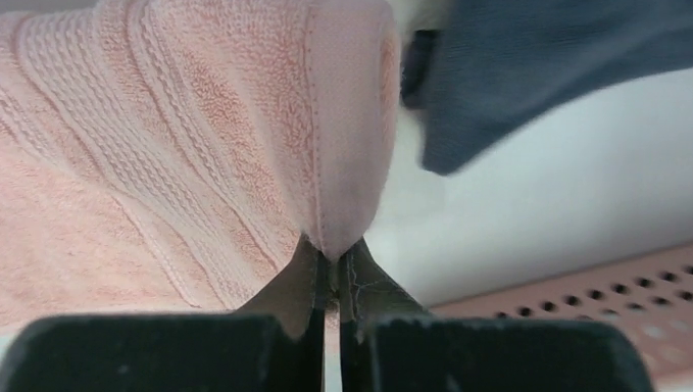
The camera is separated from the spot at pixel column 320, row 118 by 0.12m.
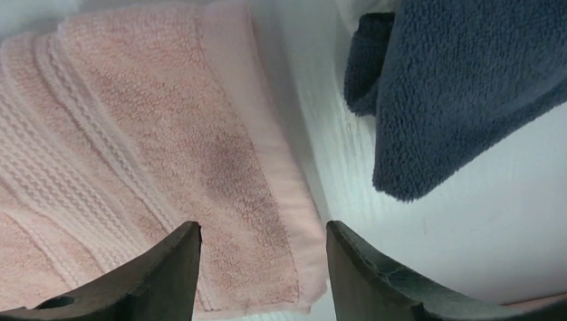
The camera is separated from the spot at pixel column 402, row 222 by 0.19m.
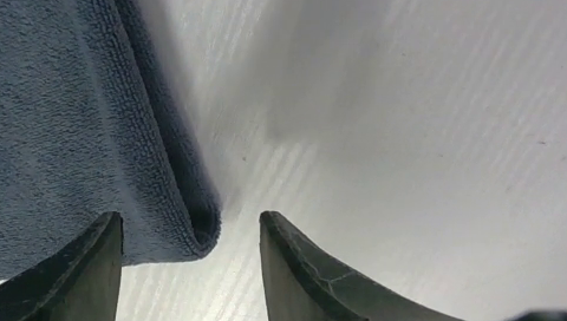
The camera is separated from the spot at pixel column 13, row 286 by 0.08m.
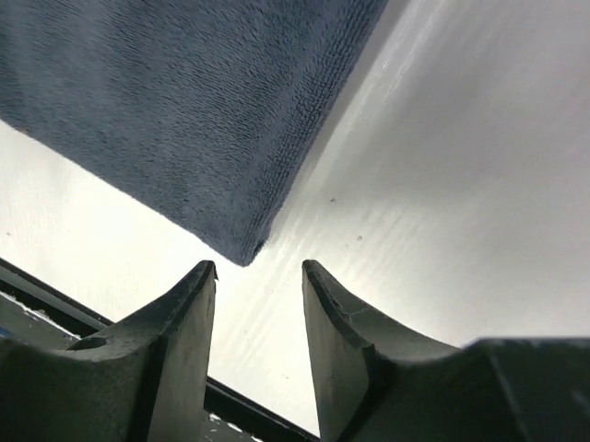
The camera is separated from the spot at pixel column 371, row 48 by 0.13m.
